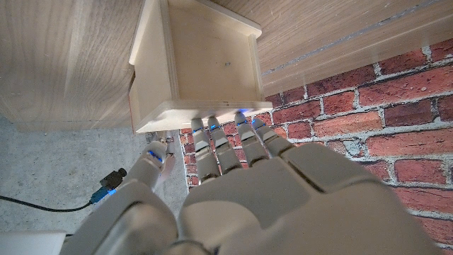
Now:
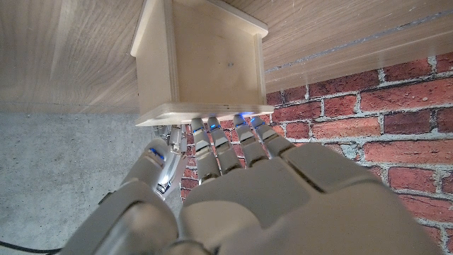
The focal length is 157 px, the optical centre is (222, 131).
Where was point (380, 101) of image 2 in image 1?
[379, 95]
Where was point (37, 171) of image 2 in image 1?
[54, 186]
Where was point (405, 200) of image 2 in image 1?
[415, 194]
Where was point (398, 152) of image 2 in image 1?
[403, 144]
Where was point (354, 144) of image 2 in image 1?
[356, 139]
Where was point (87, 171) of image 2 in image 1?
[99, 183]
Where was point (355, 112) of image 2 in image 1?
[355, 107]
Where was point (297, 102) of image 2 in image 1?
[297, 102]
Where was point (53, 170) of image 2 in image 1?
[68, 184]
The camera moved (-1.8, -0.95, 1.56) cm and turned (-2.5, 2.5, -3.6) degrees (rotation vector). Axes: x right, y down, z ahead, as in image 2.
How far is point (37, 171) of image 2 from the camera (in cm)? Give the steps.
Same point in image 1: (54, 186)
Lens distortion: small, but non-square pixels can throw off triangulation
Depth by eye ≈ 68.8 cm
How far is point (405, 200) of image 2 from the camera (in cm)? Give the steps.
Same point in image 1: (415, 194)
Lens distortion: small, but non-square pixels can throw off triangulation
Depth by eye ≈ 43.3 cm
